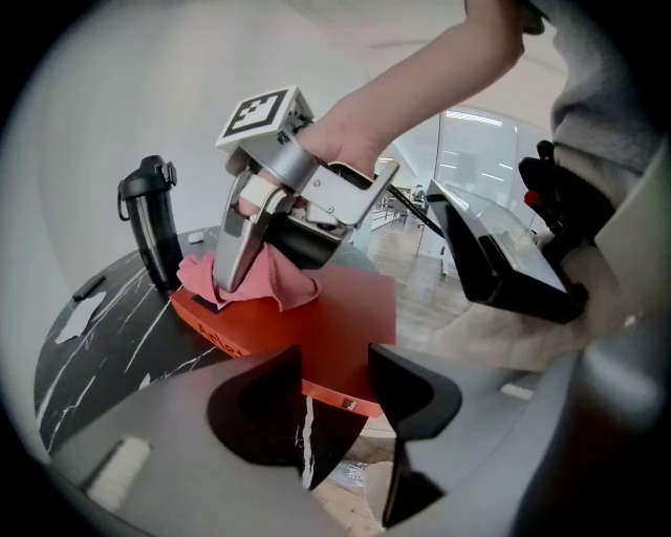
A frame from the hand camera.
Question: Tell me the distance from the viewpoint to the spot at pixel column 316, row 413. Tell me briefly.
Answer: Roughly 3.7 inches from the viewpoint.

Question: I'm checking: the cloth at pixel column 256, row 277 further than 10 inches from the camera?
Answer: no

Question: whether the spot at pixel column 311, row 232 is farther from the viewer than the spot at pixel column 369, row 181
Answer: yes

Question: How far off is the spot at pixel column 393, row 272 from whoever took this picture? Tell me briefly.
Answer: 72.2 inches from the camera.

